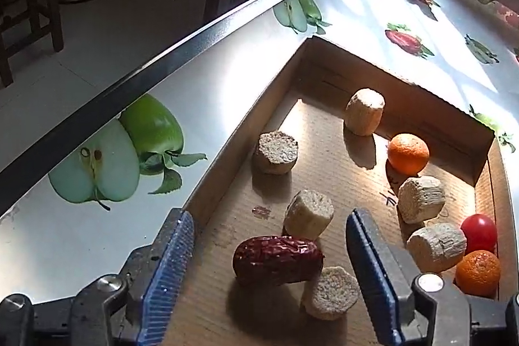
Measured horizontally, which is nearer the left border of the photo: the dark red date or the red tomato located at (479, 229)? the dark red date
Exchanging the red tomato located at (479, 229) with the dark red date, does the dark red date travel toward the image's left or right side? right
